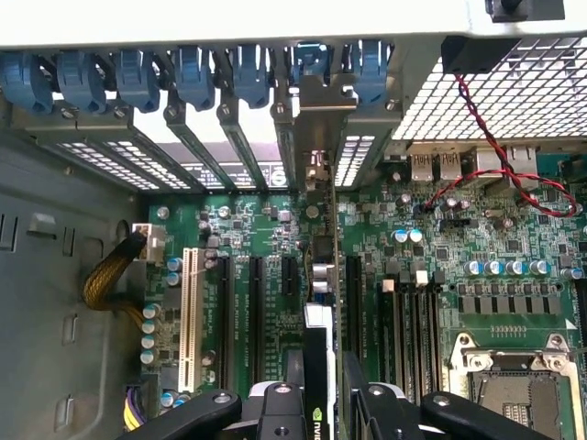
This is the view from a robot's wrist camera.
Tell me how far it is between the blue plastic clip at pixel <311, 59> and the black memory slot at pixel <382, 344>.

~173 mm

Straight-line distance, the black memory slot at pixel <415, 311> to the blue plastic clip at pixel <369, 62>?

~159 mm

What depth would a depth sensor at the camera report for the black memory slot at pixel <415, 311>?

~224 mm

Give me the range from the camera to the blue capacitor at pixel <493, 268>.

~223 mm

